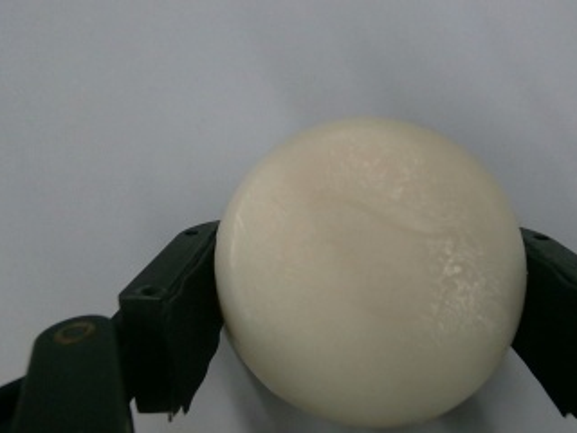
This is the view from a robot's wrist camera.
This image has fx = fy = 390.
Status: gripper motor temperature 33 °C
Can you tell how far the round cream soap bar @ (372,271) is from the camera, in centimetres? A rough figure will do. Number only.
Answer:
7
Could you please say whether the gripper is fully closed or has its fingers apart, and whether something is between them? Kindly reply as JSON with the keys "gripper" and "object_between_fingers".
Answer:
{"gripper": "fingers apart", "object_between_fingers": true}
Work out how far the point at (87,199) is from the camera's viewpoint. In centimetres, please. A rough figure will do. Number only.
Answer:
12
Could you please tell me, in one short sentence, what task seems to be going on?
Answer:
The gripper seems to be grasping a smooth, rounded object.
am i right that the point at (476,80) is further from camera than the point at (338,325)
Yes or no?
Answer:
Yes
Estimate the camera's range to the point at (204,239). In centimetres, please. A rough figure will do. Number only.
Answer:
9
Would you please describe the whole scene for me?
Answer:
A smooth, rounded, cream-coloured object sits between two dark gripper fingers, one on each side. Its surface has some paler, flaky-looking patches. The background is a plain, pale grey surface with soft shadows.
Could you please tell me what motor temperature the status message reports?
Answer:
It reports 33 °C.
